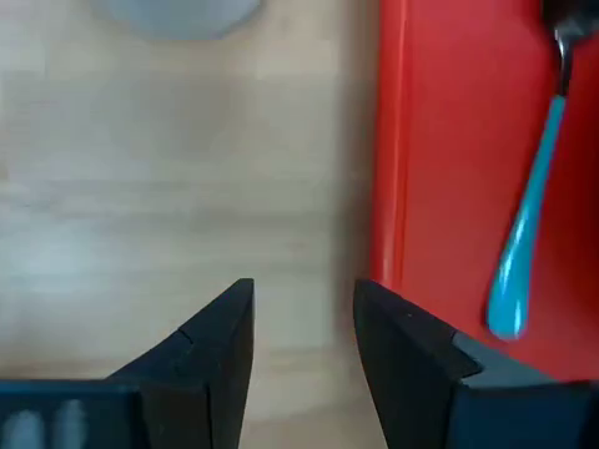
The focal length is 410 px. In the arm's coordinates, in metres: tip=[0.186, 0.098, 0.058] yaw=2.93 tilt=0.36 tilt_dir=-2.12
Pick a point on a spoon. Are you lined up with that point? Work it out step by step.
Spoon: pixel (529, 213)
Spot straight below the gripper: (274, 268)
Gap right in the image ~ 0.123 m
Gap up in the image ~ 0.025 m
Image right, in the arm's axes = (cos(yaw), sin(yaw)) = (cos(2.93), sin(2.93)) = (-0.978, 0.210)
Image up, in the arm's axes = (-sin(yaw), cos(yaw)) = (-0.210, -0.978)
Move = gap right * image right + gap up * image up = 0.123 * (-0.978, 0.210) + 0.025 * (-0.210, -0.978) = (-0.126, 0.001) m
New position = tip + move = (0.186, 0.098) + (-0.126, 0.001) = (0.060, 0.099) m
Distance to move = sqrt((-0.126)**2 + 0.001**2) = 0.126 m
Lined up (within 0.02 m)? 0.126 >= 0.02, so no
